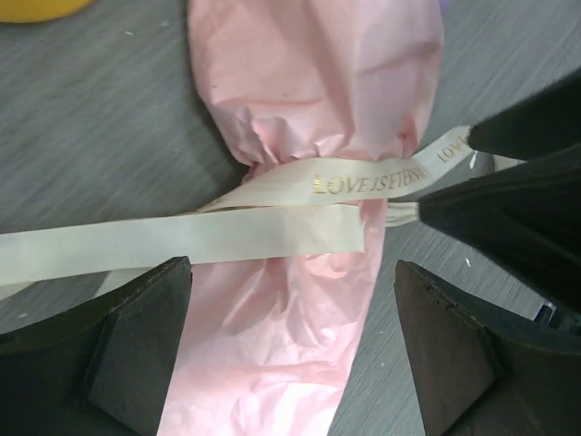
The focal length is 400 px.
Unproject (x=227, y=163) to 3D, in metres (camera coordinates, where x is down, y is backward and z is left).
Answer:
(-0.034, -0.249, 0.039)

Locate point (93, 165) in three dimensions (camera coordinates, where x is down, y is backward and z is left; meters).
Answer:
(-0.029, -0.219, 0.108)

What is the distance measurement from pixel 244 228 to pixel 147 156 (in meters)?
0.078

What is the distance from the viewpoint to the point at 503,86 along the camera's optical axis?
13.66 inches

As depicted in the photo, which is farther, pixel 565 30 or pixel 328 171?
pixel 565 30

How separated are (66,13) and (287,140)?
13.2 centimetres

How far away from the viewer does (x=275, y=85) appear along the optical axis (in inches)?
8.16

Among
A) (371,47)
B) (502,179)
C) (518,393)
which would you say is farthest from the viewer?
(371,47)

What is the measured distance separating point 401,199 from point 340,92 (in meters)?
0.128

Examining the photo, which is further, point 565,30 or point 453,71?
point 565,30

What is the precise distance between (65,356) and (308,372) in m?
0.162

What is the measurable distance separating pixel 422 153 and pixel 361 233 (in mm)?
120

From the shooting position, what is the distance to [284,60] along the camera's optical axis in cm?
20.7

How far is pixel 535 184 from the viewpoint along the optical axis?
5.43 inches

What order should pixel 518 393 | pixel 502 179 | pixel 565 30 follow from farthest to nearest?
pixel 565 30 > pixel 502 179 > pixel 518 393

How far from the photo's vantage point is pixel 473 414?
0.083 m

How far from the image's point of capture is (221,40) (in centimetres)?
21.8

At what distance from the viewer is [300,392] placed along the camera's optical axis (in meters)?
0.221

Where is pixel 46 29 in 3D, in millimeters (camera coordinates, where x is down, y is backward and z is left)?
(-100, -212, 129)

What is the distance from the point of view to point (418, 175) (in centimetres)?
22.8

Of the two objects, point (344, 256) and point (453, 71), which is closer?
point (344, 256)

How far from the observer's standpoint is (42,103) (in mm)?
211

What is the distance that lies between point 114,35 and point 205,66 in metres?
0.056
